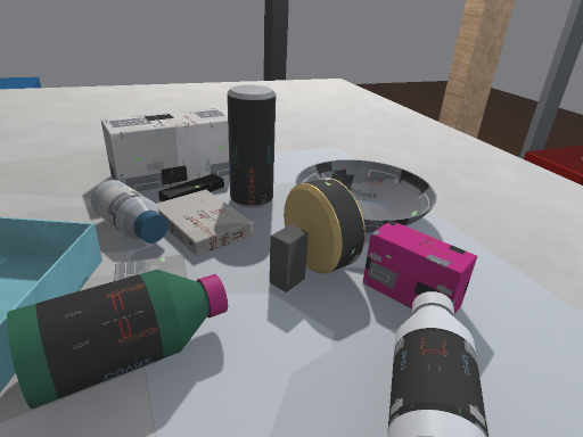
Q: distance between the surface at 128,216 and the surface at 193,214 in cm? 7 cm.
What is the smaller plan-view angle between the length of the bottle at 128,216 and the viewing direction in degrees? 49 deg.
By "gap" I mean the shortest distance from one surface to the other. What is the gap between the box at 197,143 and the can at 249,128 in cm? 5 cm.
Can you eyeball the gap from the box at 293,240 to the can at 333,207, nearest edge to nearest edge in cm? 1 cm.
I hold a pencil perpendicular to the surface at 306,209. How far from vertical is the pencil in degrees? 90 deg.
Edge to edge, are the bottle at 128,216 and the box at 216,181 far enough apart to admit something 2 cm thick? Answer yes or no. Yes.
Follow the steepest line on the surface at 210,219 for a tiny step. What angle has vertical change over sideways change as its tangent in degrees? 0 deg.
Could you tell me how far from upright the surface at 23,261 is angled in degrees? 89 deg.
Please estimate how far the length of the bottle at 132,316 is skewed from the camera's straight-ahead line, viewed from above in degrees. 57 deg.
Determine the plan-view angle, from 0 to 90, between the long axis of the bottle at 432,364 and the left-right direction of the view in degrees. 74 deg.
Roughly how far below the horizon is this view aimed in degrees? 30 deg.
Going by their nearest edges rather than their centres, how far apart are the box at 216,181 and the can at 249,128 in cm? 2 cm.
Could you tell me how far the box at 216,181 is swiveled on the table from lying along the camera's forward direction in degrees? 41 deg.
